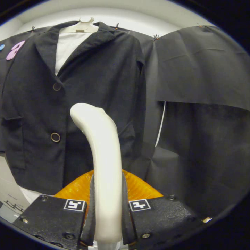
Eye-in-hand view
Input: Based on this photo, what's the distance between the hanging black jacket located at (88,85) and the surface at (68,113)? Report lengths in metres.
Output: 0.082 m.
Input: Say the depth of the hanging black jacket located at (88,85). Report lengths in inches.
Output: 8.7 in.
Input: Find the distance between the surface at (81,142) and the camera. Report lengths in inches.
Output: 8.8 in.
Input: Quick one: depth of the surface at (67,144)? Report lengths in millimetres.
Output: 215 mm.
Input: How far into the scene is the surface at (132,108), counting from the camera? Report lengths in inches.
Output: 10.6 in.
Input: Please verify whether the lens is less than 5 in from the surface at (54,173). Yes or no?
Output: No.
